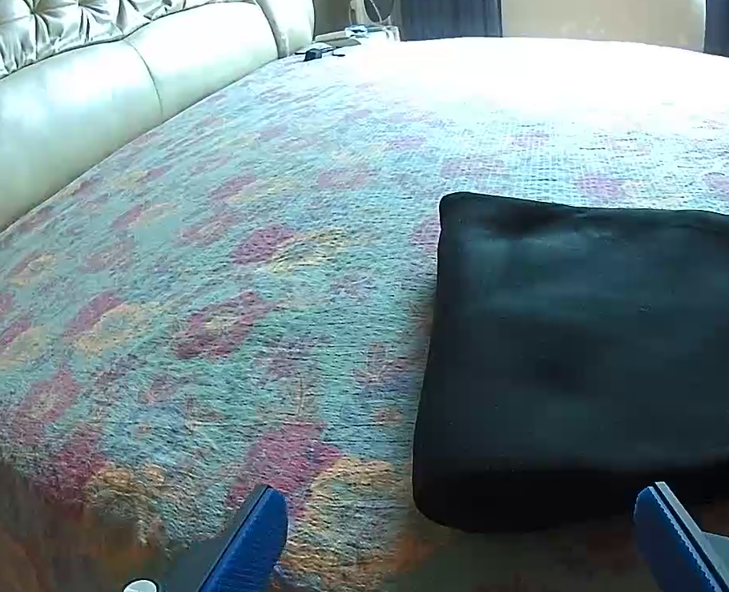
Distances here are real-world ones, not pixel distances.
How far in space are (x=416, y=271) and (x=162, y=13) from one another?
4.032ft

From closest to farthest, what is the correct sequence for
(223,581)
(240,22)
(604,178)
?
(223,581) < (604,178) < (240,22)

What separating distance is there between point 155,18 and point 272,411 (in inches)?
49.87

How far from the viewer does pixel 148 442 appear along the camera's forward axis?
25.8 centimetres

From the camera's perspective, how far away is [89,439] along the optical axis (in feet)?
0.886

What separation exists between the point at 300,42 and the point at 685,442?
1.797 m

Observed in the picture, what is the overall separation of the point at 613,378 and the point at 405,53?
1.291m

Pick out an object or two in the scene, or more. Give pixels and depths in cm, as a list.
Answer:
- black pants [666, 358]: 18.4 cm
- flowered bedspread [178, 301]: 38.1 cm

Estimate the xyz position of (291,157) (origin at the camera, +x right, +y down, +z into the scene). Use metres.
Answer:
(-0.100, -0.181, 0.622)

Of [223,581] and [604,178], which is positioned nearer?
[223,581]

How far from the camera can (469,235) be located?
0.980ft

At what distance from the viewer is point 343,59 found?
1.336 meters

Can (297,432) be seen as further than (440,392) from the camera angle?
Yes

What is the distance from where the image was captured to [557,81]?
2.637 feet

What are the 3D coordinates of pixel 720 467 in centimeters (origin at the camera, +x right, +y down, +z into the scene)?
(13.0, 6.2, 13.8)

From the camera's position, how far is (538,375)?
191 millimetres

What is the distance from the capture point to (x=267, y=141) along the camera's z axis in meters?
0.716

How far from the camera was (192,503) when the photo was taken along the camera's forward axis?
21.7 cm
